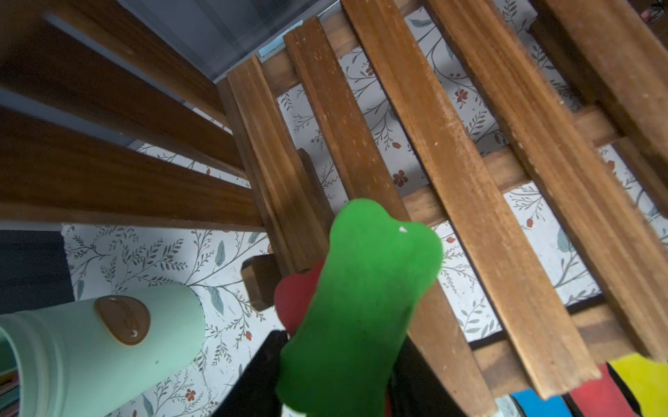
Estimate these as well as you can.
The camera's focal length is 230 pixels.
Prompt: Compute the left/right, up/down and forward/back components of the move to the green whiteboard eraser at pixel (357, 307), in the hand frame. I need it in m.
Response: Right 0.007 metres, then up 0.028 metres, then back 0.009 metres.

